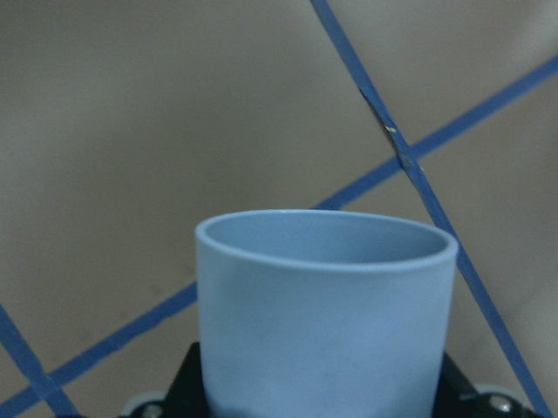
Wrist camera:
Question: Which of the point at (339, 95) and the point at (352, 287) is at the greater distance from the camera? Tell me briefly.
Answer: I'd go with the point at (339, 95).

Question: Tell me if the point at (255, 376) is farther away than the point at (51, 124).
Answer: No

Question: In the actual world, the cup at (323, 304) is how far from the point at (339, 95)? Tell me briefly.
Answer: Close to 168 mm.

